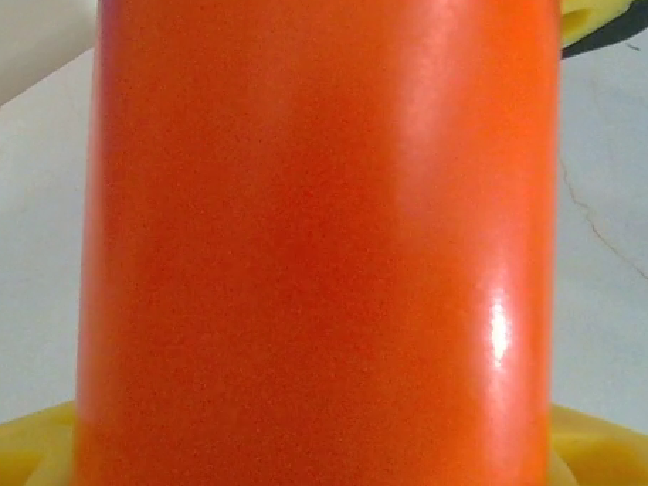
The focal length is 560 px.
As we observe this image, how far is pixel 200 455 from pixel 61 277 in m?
0.317

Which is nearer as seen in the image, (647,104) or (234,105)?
(234,105)

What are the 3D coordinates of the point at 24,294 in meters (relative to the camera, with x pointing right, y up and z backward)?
(-0.180, -0.031, -0.325)

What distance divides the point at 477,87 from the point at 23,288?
0.340 metres

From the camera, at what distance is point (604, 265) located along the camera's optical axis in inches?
13.92

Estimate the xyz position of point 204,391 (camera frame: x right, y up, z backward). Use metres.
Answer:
(-0.012, -0.014, -0.055)

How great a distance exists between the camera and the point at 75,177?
1.262 ft

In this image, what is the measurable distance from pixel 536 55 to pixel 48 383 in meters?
0.304

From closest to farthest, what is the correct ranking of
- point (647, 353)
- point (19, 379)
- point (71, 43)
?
1. point (19, 379)
2. point (647, 353)
3. point (71, 43)

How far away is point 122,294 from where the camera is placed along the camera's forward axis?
0.189 ft

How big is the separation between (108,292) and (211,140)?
0.068 feet

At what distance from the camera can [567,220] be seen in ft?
1.228

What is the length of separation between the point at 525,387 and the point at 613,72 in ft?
1.621

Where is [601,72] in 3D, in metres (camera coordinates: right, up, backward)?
(0.233, 0.143, -0.473)

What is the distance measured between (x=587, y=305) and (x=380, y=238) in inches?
12.59

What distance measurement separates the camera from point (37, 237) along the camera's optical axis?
351 millimetres

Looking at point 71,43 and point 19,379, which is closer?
point 19,379

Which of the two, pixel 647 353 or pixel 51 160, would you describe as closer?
pixel 647 353

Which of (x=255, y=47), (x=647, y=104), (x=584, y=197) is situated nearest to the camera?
(x=255, y=47)

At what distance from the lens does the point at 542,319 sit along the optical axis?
0.210ft

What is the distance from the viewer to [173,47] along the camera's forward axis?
5.4 cm

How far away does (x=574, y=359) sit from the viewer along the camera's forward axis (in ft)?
1.032

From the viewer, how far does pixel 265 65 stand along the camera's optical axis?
0.171 ft
